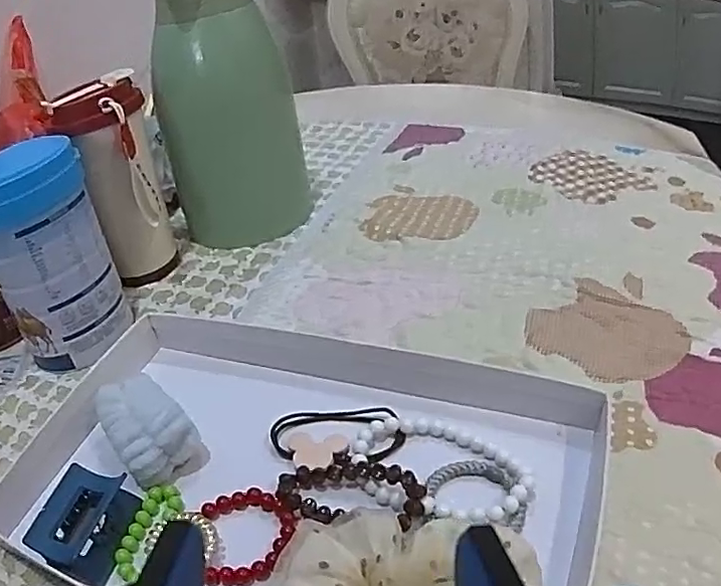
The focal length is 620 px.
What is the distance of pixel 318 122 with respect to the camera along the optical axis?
862 mm

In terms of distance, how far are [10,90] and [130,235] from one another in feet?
1.034

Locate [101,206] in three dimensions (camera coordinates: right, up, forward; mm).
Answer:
(-220, 79, 492)

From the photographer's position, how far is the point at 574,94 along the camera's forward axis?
10.056 ft

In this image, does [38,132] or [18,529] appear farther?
[38,132]

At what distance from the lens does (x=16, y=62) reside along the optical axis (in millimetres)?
641

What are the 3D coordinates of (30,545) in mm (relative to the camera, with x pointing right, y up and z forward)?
(-188, -139, 292)

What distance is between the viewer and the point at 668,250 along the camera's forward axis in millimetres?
515

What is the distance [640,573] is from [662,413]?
0.123 meters

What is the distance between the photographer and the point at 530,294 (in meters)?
0.479

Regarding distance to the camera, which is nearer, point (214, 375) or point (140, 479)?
point (140, 479)

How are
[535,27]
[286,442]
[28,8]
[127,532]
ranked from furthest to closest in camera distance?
[535,27] → [28,8] → [286,442] → [127,532]

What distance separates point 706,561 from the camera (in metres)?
0.273

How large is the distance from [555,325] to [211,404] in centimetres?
25.8

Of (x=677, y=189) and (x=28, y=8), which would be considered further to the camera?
(x=28, y=8)

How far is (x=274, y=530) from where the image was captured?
320mm

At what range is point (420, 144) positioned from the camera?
0.756 m

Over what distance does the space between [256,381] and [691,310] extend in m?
0.345

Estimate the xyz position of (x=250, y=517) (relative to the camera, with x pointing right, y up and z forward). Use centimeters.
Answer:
(-6.2, -12.7, 33.1)

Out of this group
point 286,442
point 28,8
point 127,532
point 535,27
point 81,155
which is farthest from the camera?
point 535,27

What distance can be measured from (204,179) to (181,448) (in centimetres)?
28.9

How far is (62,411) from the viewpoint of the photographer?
380 millimetres

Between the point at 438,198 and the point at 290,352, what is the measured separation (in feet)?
0.913
